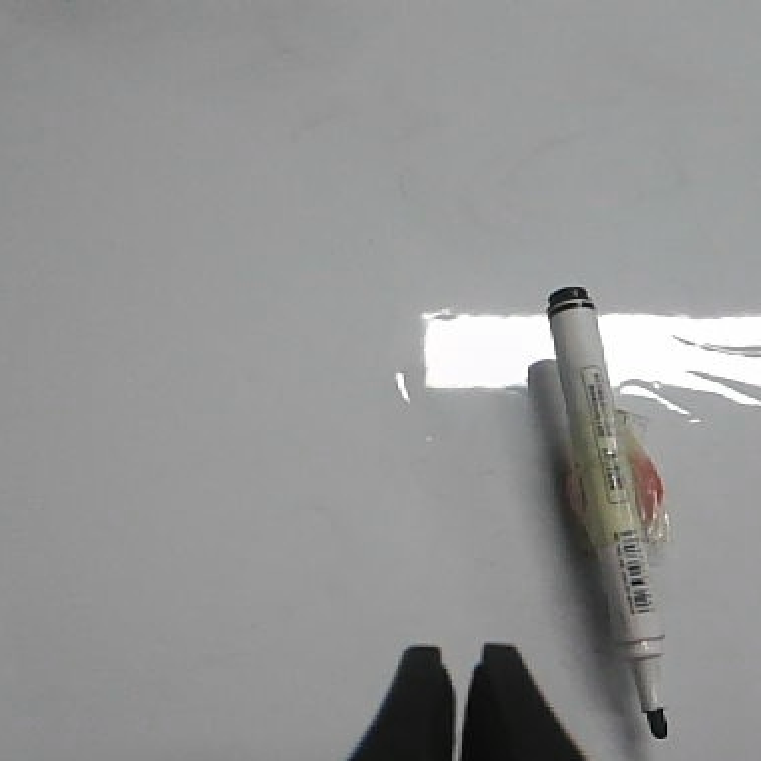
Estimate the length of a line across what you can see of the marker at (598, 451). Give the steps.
Real span: about 13.7 cm
Opposite edges: (565, 287), (658, 738)
Span in the image = sqrt((658 - 565)^2 + (738 - 287)^2) = 460 px
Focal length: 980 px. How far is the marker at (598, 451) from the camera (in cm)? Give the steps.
Distance = focal length * real span / span in the image = 980 * 13.7 / 460 = 29.2 cm
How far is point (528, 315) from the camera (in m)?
0.34
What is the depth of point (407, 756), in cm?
8.7
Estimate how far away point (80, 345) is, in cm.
32.0
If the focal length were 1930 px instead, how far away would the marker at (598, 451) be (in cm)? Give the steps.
Distance = focal length * real span / span in the image = 1930 * 13.7 / 460 = 57.5 cm
